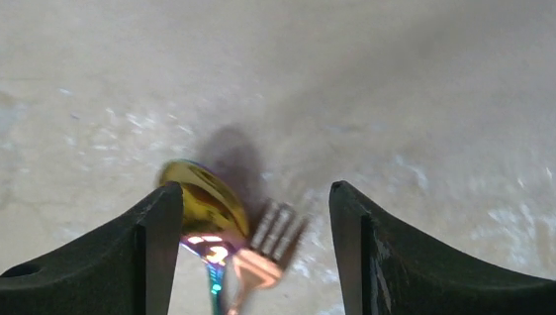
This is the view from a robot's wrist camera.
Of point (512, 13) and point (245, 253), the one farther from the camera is point (245, 253).
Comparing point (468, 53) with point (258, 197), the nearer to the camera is point (468, 53).
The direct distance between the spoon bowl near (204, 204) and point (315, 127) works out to 5.9 centimetres.
